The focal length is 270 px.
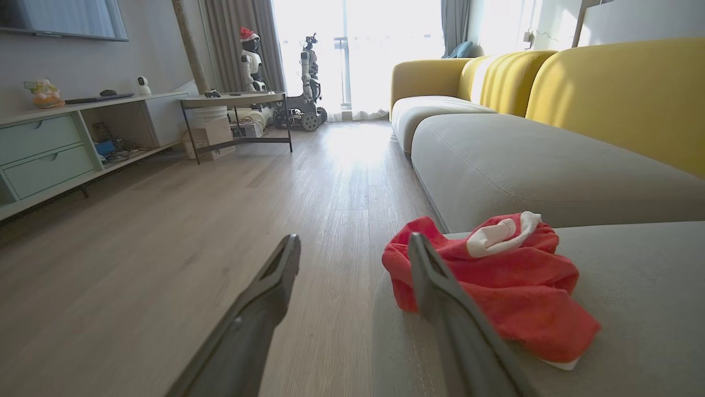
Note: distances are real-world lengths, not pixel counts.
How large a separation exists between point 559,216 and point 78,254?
164.2 cm

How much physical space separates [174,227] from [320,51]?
3179 millimetres

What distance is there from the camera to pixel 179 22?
2.469 meters

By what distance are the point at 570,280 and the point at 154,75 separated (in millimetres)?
3161

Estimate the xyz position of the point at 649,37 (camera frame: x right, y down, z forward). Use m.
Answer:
(1.228, -0.672, 1.066)

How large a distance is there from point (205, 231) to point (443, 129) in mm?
1135

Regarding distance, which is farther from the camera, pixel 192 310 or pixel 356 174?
pixel 356 174

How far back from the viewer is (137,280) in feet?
3.023

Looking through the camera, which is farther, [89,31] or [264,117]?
[264,117]

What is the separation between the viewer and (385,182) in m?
1.627

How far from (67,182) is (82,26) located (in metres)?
1.155

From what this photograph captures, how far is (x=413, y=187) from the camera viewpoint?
1.523 meters

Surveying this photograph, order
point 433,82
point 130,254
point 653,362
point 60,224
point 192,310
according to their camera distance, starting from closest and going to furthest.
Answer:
1. point 653,362
2. point 192,310
3. point 130,254
4. point 60,224
5. point 433,82

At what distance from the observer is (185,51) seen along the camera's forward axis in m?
2.829

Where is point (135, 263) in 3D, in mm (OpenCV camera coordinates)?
(-805, 239, 1015)

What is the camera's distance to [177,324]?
0.743 m

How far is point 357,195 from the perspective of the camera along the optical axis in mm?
1477

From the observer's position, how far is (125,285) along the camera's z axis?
0.904 meters

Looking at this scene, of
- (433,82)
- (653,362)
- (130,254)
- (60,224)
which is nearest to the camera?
(653,362)

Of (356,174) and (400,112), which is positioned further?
(400,112)

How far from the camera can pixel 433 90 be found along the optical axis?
2.702 metres

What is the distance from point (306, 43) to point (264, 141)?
56.68 inches

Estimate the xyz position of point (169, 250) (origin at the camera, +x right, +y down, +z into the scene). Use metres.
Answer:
(-0.720, 0.202, 1.087)
